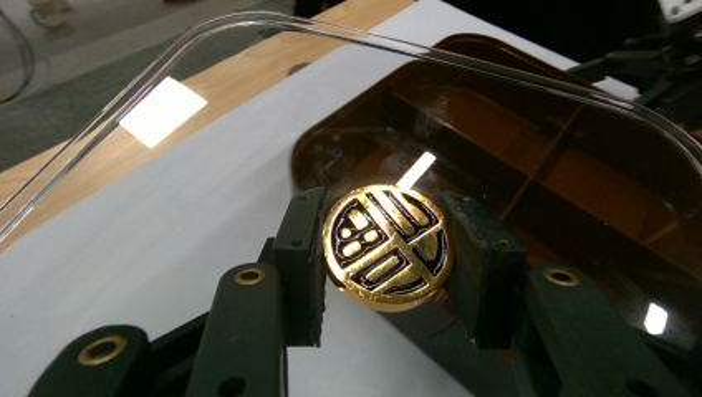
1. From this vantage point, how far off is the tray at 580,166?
Roughly 320 mm.
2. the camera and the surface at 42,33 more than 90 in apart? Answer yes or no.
No.
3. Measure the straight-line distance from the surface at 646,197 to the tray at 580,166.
Approximately 57 mm.
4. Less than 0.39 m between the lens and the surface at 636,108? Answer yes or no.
Yes.
